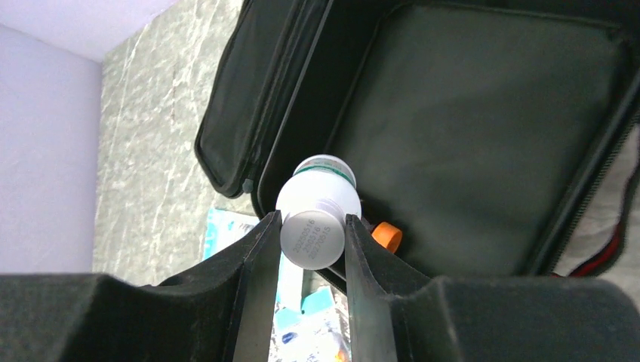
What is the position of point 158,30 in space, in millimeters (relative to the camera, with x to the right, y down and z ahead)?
(-308, -274, 597)

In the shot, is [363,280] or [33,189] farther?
[33,189]

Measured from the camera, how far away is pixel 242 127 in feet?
1.030

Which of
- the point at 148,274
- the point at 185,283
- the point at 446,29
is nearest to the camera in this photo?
the point at 185,283

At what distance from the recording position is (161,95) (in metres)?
0.569

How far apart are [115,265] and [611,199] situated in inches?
28.17

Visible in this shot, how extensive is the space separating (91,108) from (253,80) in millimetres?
602

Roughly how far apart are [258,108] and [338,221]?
180 mm

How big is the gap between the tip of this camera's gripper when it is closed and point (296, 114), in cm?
16.8

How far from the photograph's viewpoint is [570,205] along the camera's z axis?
0.220 m

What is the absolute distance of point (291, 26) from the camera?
277 millimetres

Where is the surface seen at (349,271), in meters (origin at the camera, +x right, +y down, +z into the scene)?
(0.009, 0.035, 0.124)

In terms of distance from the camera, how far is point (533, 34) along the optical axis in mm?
254

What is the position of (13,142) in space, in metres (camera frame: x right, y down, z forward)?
(-0.587, -0.070, 0.608)

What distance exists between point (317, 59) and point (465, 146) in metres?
0.148

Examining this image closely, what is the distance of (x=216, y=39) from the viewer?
494mm

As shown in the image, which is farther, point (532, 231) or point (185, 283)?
point (532, 231)

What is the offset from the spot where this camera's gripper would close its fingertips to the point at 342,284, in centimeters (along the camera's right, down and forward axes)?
(1.8, 5.8, 8.9)

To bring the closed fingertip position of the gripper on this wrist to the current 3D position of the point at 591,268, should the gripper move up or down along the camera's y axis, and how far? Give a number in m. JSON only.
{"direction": "down", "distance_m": 0.033}

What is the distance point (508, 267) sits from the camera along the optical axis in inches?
9.74

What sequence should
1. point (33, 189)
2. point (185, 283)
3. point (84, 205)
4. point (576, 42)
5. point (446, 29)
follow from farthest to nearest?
1. point (84, 205)
2. point (33, 189)
3. point (446, 29)
4. point (576, 42)
5. point (185, 283)

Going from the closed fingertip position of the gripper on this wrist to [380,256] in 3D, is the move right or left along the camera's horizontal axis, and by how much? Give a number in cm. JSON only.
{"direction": "right", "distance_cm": 2.1}

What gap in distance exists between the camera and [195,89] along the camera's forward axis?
51.3cm

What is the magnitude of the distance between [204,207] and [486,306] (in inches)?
18.93

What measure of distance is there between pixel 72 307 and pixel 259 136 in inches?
10.42

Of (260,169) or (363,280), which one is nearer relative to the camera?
(363,280)

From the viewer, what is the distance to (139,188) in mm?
581
